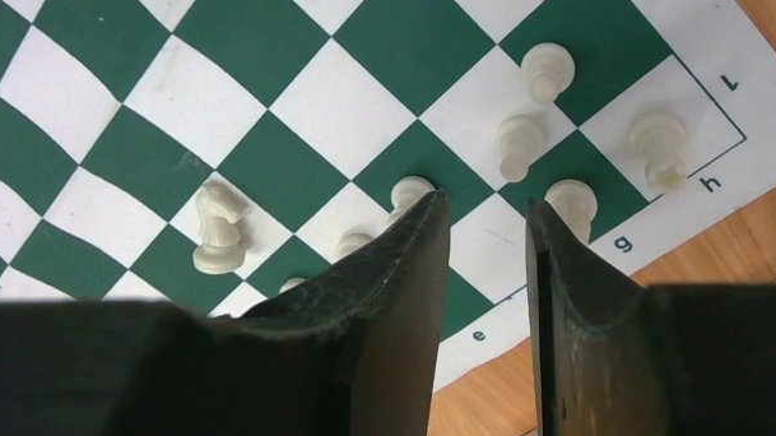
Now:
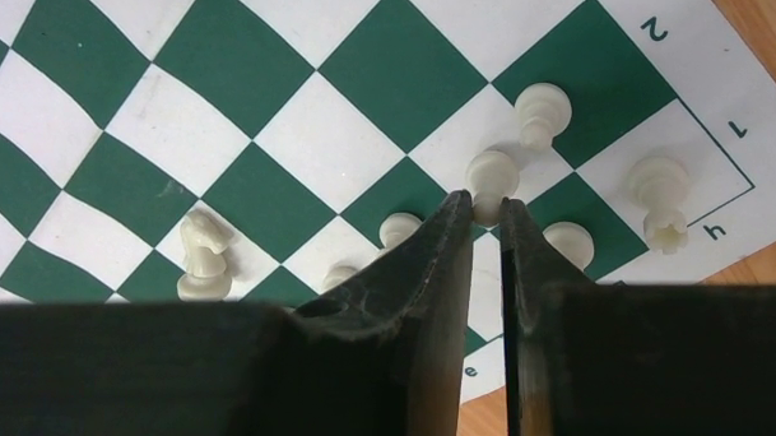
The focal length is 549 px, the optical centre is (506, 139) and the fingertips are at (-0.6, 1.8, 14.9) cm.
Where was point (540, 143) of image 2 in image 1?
[546, 99]
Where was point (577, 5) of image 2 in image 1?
out of view
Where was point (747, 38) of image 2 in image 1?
out of view
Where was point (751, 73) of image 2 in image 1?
[740, 28]
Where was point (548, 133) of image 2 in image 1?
[554, 87]
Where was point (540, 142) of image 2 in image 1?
[546, 98]
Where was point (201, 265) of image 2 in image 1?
[217, 234]
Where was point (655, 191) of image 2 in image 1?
[654, 143]
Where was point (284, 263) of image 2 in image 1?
[297, 232]
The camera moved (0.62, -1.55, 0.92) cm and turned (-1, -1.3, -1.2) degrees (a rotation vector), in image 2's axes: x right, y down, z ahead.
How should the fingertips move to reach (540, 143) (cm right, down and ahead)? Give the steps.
Match in image 1: (546, 99)
Lens distortion: small
Corrected for the turn = (546, 99) rotated by (1, 1.3, 1.2) degrees = (560, 90)
Shift in y = 90 - 143 = -53 px
Pixels from centre = 90 - 139 = -49 px
Depth = (focal length * move down - pixels from centre * move ahead) / shift = (549 * (-1.55) - (-49) * 0.92) / (-53) = (-850.95 - (-45.08)) / (-53) = -805.87 / (-53) = 15.2 cm
Right of the camera = (x - centre x) * depth / focal length = (540 - 506) * 15.2 / 549 = 0.9 cm
Down from the camera = (y - centre y) * depth / focal length = (143 - 139) * 15.2 / 549 = 0.1 cm
From the fingertips = (right, down, depth) - fingertips = (0.9, 0.1, 15.2) - (-0.6, 1.8, 14.9) = (1.5, -1.7, 0.3) cm
Is that point where the fingertips would close? maybe
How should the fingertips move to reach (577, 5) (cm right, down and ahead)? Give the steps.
Match in image 1: out of view, so can't triangulate
Depth: about 14.2 cm
Right of the camera = (x - centre x) * depth / focal length = (577 - 506) * 14.2 / 549 = 1.8 cm
Down from the camera = (y - centre y) * depth / focal length = (5 - 139) * 14.2 / 549 = -3.5 cm
From the fingertips = (right, down, depth) - fingertips = (1.8, -3.5, 14.2) - (-0.6, 1.8, 14.9) = (2.4, -5.3, -0.7) cm
Is that point where the fingertips would close? no
